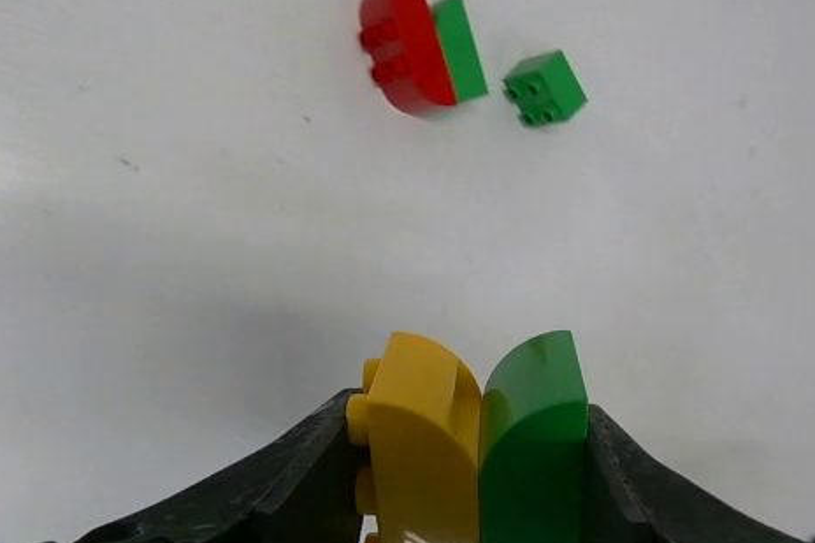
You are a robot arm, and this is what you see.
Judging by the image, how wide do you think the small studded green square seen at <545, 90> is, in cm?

3.5 cm.

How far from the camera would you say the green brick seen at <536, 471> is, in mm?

125 mm.

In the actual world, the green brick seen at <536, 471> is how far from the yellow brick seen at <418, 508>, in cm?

2.3 cm.

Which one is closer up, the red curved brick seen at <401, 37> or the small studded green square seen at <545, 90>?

The red curved brick.

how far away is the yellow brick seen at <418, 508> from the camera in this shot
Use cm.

12.7 cm.

